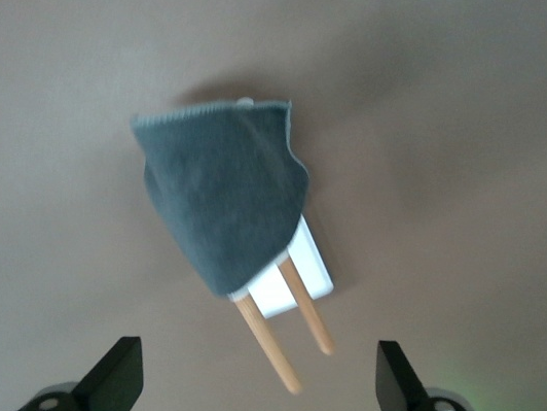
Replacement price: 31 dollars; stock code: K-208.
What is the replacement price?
The replacement price is 31 dollars.
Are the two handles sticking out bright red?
No, they are a light wood colour.
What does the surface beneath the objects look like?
It is a plain, smooth, greyish-beige surface.
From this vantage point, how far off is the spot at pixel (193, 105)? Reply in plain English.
About 38.6 centimeters from the camera.
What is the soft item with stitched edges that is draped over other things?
It is a cloth, like a small towel or washcloth.
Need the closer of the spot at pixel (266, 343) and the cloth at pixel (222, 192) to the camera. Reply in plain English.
Going with the cloth.
